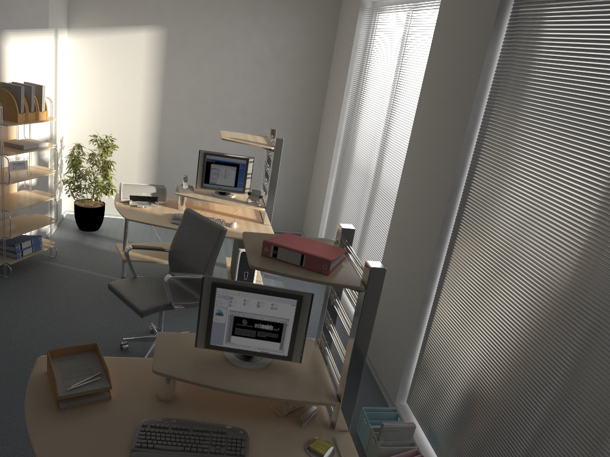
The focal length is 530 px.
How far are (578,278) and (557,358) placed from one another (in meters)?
0.38

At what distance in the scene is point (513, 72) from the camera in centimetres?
290

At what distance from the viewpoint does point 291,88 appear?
646 centimetres

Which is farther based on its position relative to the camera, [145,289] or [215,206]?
[215,206]

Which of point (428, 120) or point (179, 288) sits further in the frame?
point (179, 288)

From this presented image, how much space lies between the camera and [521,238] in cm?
270

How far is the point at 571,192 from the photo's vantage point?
2.39m

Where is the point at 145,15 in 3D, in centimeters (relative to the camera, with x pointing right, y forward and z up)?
(-178, 588, 238)

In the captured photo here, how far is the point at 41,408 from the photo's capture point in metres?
2.28

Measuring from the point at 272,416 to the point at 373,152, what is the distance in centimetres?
307

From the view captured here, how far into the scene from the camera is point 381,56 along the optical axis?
4922 millimetres

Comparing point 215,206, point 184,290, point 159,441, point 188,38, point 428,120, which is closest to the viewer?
point 159,441

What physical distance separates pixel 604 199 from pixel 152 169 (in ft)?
17.5

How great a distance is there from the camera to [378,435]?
3.25 m

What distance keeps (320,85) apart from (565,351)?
4867 mm

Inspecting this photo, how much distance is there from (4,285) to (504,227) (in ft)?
13.5

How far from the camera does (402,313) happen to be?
3845mm

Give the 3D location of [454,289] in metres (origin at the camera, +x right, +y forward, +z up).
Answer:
(0.93, 3.31, -0.38)

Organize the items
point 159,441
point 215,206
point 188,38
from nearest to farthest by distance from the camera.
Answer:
point 159,441
point 215,206
point 188,38

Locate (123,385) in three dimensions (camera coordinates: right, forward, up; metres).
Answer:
(-0.86, 2.50, -0.74)

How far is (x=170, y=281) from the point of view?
4.11m

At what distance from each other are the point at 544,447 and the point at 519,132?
1.56 m
